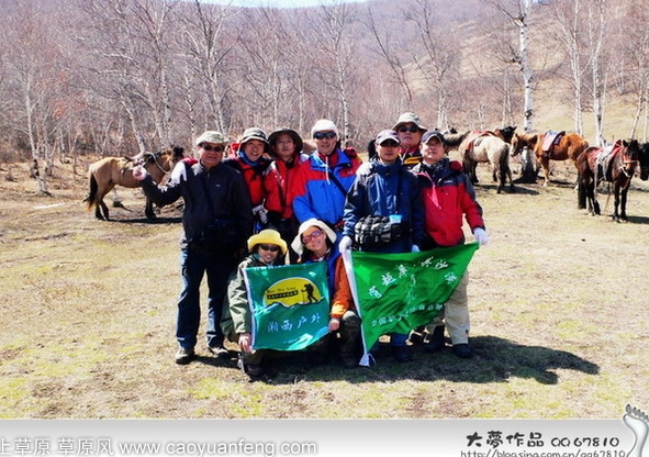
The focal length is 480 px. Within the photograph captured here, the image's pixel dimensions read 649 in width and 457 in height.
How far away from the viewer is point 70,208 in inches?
582

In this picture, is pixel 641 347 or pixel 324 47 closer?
pixel 641 347

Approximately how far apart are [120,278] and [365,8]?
890 inches

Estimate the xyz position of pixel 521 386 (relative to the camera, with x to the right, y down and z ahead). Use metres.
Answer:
(1.56, 1.25, 3.89)

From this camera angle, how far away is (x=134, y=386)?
4.04 m

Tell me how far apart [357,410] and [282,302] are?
42.3 inches

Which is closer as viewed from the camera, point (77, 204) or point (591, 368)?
point (591, 368)

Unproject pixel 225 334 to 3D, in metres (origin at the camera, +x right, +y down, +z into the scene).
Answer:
(-0.87, 0.94, 4.28)

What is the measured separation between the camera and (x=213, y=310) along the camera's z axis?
15.0 ft

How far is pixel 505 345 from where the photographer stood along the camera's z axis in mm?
4633

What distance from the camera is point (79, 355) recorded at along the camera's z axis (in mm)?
4720

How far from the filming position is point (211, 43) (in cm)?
1549

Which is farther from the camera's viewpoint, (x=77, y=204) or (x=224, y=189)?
(x=77, y=204)

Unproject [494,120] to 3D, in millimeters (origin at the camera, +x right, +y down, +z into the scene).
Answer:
(16500, -10503, 47084)

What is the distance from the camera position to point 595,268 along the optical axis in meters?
7.13

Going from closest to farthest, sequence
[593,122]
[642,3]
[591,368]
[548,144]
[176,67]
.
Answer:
[591,368] → [548,144] → [176,67] → [642,3] → [593,122]

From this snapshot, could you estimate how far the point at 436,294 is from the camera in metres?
4.37

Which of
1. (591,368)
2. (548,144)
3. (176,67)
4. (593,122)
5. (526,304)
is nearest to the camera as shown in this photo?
(591,368)

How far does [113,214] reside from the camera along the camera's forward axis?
43.9ft

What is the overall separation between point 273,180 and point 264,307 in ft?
3.86

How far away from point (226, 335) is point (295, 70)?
2675 cm

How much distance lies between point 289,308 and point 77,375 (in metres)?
2.00

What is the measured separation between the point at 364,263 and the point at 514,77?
46975 mm
